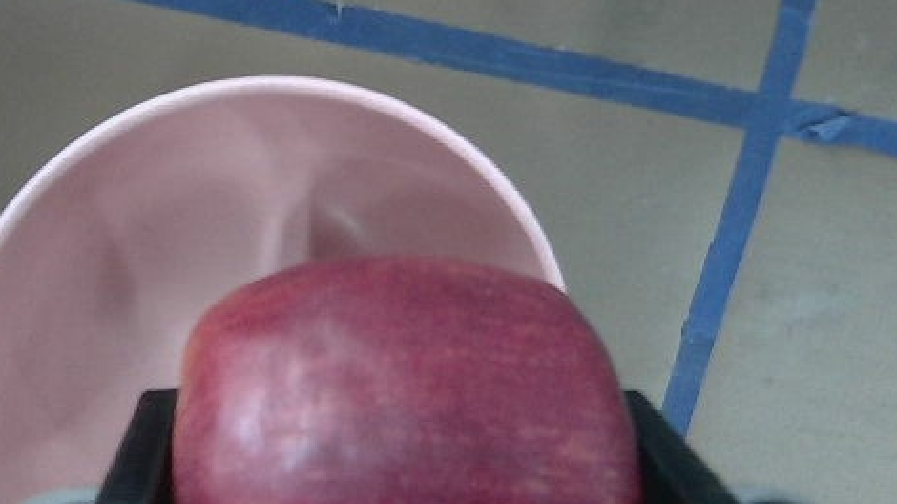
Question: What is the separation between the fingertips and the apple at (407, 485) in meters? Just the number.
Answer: 0.041

